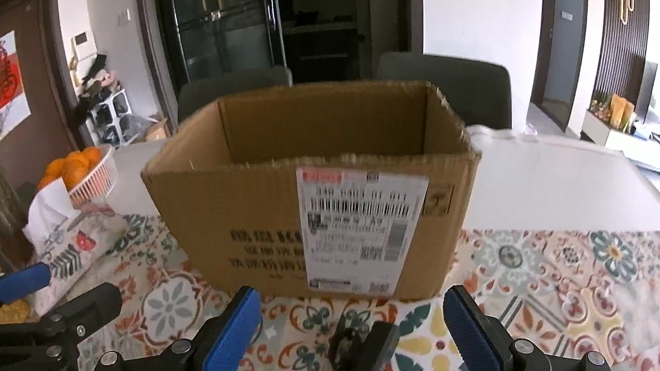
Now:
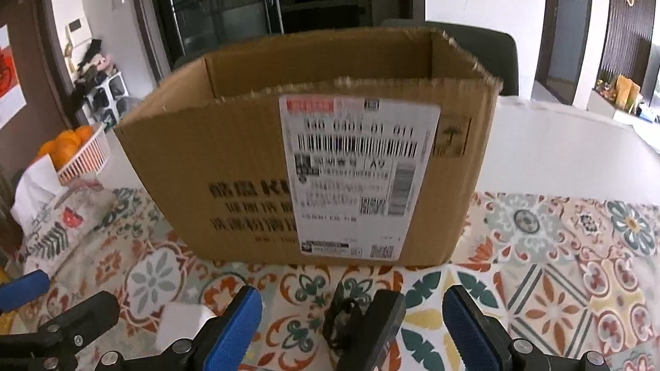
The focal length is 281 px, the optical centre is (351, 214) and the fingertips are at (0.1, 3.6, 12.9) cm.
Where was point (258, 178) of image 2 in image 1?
[275, 228]
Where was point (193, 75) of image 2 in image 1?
[207, 119]
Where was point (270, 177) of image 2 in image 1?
[285, 228]
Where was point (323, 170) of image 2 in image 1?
[331, 225]
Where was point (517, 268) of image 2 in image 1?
[500, 300]
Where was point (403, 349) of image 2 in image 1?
[397, 370]
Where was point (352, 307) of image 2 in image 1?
[353, 335]
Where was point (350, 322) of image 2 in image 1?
[352, 348]
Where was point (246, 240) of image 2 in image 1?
[261, 276]
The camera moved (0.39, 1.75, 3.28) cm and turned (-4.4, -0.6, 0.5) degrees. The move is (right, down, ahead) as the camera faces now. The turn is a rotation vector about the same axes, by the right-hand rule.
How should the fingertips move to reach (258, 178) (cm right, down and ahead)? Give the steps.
Same point in image 1: (275, 228)
Lens distortion: too large to triangulate
Estimated depth ≈ 16.0 cm
Right of the camera ≈ -5.5 cm
Down from the camera ≈ -2.2 cm
Offset = (right, down, depth) - fingertips = (-5.5, -2.2, 16.0) - (0.1, 3.6, 12.9) = (-5.6, -5.8, 3.1) cm
Between the fingers? no
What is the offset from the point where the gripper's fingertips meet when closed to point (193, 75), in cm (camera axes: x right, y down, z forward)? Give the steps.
Same point in image 1: (207, 119)
Lens distortion: too large to triangulate
Estimated depth ≈ 21.8 cm
Right of the camera ≈ -15.5 cm
Down from the camera ≈ -13.8 cm
Offset = (right, down, depth) - fingertips = (-15.5, -13.8, 21.8) - (0.1, 3.6, 12.9) = (-15.6, -17.4, 8.9) cm
Between the fingers? no
